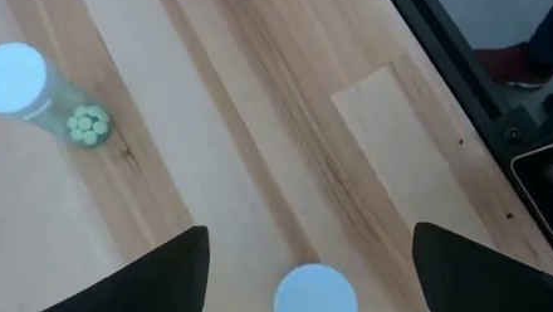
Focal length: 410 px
Report the depth value at the spot at pixel x=181, y=154. Measure in cm.
Answer: 20.0 centimetres
Is it the spot at pixel x=32, y=98 or the spot at pixel x=367, y=206 that's closer to the camera?
Answer: the spot at pixel x=32, y=98
Find the distance between the spot at pixel x=542, y=225 and the camera. Measure in cm.
Answer: 19.1 centimetres
Tell me the distance between the camera and the spot at pixel x=430, y=54. Measure in cm.
Answer: 21.0 centimetres
For this image, determine the depth of the spot at pixel x=218, y=185. Measure in cm.
Answer: 19.7 centimetres
